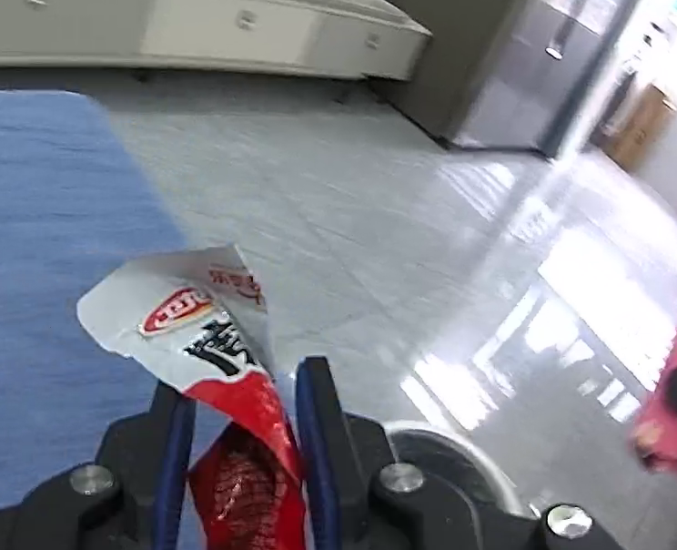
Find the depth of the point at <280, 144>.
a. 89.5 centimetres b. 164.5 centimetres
b.
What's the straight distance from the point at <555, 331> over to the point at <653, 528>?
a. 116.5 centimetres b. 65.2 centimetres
b.
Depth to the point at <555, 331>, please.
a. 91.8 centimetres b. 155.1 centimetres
b.
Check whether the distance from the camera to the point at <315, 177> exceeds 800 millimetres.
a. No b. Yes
b.
